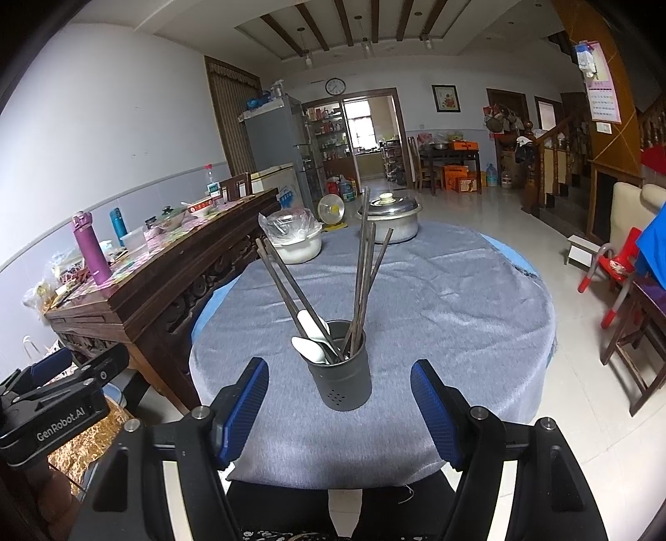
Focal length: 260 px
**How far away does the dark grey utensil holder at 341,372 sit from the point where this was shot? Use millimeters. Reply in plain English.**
In this image, the depth of the dark grey utensil holder at 341,372 is roughly 280mm.

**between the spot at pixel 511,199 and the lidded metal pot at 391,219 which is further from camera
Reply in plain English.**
Between the spot at pixel 511,199 and the lidded metal pot at 391,219, the one lying at greater depth is the spot at pixel 511,199.

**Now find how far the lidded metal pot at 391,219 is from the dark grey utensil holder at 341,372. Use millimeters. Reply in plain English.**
The Euclidean distance from the dark grey utensil holder at 341,372 to the lidded metal pot at 391,219 measures 545mm.

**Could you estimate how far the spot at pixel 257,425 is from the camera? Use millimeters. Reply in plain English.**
Measured from the camera, the spot at pixel 257,425 is 321mm away.

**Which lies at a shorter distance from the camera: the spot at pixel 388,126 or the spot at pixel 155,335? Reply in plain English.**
The spot at pixel 388,126 and the spot at pixel 155,335 differ in depth, and the closer of them is the spot at pixel 155,335.

